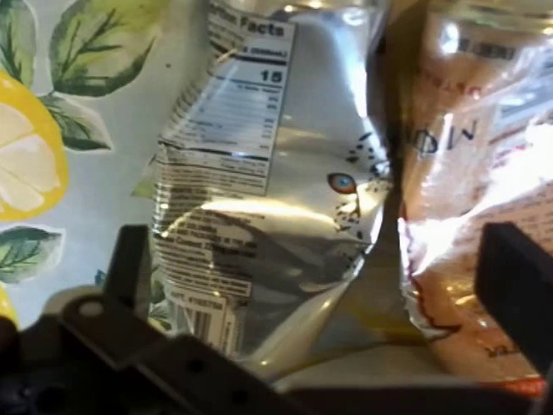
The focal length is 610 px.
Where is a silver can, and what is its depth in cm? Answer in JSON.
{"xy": [266, 117], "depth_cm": 19.9}
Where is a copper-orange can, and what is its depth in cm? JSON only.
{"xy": [516, 108], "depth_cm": 19.0}
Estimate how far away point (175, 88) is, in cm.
24.4
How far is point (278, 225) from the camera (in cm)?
22.2
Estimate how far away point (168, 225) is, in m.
0.229
